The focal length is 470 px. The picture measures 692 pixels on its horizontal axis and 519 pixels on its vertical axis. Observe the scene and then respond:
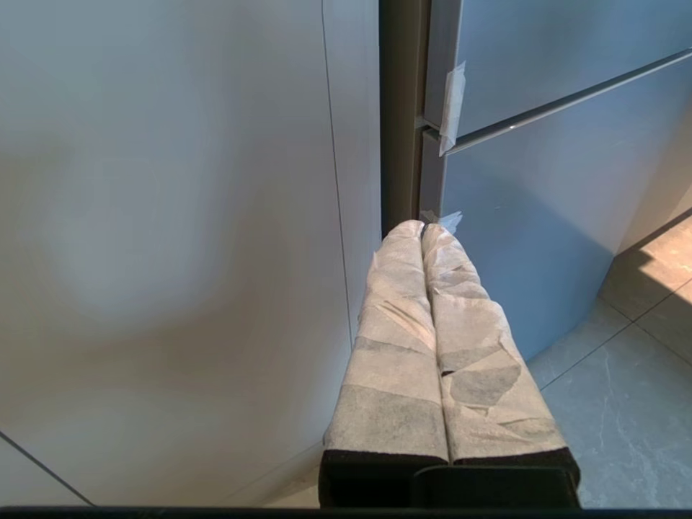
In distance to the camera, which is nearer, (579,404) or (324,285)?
(324,285)

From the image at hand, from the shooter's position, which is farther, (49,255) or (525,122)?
(525,122)

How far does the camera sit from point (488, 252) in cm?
75.1

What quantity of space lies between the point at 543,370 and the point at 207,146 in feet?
3.611

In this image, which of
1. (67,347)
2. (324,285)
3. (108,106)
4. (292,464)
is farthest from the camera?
(292,464)

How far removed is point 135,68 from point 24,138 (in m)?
0.102

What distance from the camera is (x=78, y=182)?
430 mm

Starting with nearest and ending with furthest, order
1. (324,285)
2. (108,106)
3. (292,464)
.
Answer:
(108,106), (324,285), (292,464)

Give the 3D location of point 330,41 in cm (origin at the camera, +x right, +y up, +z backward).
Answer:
(-1.6, 22.2, -48.3)

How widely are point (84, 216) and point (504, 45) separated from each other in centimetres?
46.0

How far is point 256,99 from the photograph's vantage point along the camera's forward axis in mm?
478

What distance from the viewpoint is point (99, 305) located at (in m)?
0.518

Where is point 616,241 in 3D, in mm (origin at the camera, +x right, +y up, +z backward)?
(643, 44, -1075)

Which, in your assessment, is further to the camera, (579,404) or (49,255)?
(579,404)

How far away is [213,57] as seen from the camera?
431 millimetres

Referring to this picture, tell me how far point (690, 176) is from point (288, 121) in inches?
53.95

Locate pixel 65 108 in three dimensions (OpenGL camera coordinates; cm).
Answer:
(-22.3, 12.0, -39.2)

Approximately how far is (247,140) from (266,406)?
1.639ft

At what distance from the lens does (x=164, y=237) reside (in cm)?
51.2

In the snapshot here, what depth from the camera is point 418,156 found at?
0.616 m

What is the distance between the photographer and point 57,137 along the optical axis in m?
0.401

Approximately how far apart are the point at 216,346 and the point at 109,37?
0.404 m

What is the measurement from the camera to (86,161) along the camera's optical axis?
16.71 inches
